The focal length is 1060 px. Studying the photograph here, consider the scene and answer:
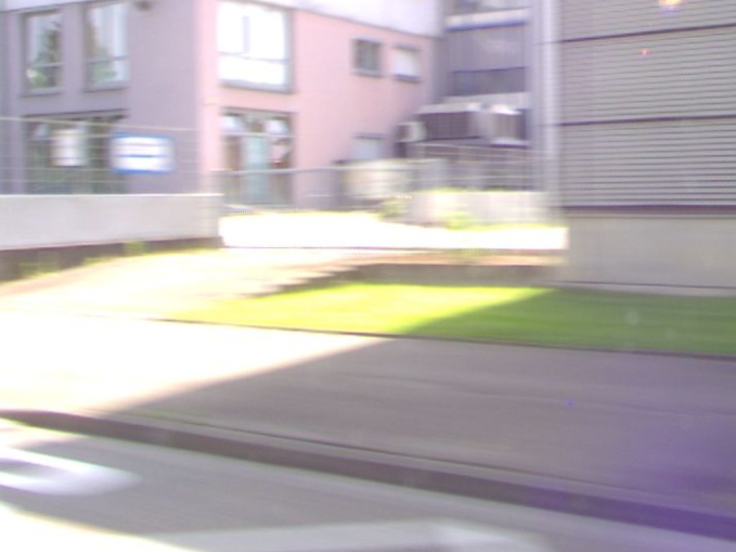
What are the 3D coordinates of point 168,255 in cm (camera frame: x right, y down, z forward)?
(-362, -40, 2133)

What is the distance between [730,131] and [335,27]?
26.7 meters

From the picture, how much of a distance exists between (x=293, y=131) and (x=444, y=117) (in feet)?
20.5

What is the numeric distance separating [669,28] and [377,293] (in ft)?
17.6

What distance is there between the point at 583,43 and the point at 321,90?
24007 mm

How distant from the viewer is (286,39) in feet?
121

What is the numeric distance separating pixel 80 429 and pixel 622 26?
8.62m

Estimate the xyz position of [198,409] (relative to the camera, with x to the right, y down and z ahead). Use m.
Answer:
(-1.18, 0.93, 8.28)

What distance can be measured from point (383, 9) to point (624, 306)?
29098 millimetres

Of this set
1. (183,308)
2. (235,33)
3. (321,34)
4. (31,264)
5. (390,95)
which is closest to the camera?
(183,308)

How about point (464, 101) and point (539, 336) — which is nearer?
point (539, 336)

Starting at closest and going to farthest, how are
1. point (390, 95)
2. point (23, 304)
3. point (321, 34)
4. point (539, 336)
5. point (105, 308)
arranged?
point (539, 336) < point (105, 308) < point (23, 304) < point (321, 34) < point (390, 95)

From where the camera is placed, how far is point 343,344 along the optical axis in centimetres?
1113

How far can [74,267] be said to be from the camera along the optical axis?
20.3 meters

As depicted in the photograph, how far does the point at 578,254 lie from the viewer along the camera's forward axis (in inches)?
569

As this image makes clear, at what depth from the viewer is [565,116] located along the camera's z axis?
47.1 feet

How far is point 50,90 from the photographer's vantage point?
3788 centimetres

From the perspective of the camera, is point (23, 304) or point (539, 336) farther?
point (23, 304)

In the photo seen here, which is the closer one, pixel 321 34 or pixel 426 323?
pixel 426 323

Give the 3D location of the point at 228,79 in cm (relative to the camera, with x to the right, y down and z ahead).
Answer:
(-415, -588, 3439)

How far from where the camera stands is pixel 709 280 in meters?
13.1

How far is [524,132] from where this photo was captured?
4283 cm

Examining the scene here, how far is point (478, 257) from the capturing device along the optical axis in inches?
683
